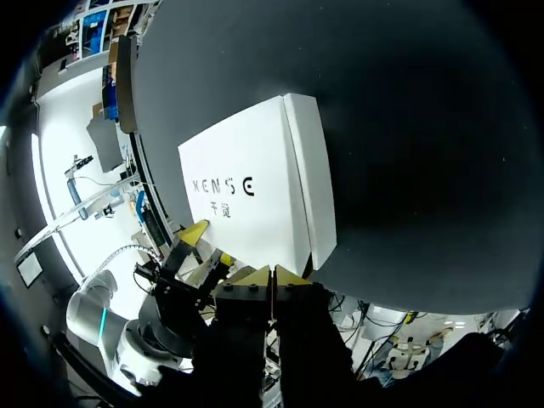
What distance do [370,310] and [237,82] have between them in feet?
3.496

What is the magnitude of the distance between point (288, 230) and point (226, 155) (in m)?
0.080

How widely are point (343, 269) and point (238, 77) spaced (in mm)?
232

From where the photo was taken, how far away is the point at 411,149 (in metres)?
0.089

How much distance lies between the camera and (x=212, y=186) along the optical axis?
0.174 m

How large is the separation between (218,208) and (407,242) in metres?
0.180

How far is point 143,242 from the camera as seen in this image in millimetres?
2614

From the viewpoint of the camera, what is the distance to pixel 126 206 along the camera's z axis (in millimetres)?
2403

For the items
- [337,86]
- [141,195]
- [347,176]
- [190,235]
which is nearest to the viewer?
[337,86]

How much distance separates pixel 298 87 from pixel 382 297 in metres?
0.219

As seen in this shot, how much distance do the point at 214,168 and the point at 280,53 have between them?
125mm

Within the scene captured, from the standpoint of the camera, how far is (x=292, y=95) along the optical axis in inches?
3.73

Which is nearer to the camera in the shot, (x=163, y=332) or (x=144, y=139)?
(x=163, y=332)

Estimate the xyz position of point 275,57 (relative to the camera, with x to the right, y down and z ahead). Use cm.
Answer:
(0.2, -13.0, 11.9)

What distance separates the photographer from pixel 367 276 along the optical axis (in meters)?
0.153

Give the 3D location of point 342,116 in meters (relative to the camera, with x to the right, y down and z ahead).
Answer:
(0.050, -0.064, 0.113)

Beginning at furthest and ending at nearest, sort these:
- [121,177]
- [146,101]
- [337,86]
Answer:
[121,177], [146,101], [337,86]

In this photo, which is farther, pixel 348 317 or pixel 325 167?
pixel 348 317

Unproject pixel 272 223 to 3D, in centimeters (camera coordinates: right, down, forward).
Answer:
(-0.1, 1.4, 13.1)

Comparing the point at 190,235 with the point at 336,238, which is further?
the point at 190,235

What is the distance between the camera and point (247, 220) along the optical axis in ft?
0.492

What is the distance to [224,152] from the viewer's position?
0.144 metres

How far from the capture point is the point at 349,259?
16.0cm
